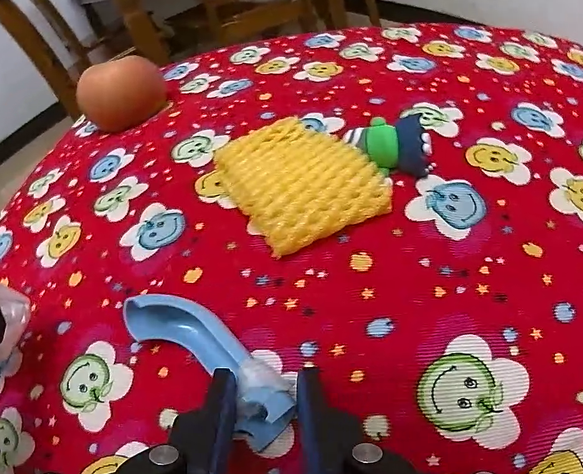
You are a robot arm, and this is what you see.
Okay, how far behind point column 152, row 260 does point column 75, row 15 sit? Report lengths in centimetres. 152.6
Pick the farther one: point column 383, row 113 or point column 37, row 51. point column 37, row 51
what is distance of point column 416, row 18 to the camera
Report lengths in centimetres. 176.4
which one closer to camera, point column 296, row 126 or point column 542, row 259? point column 542, row 259
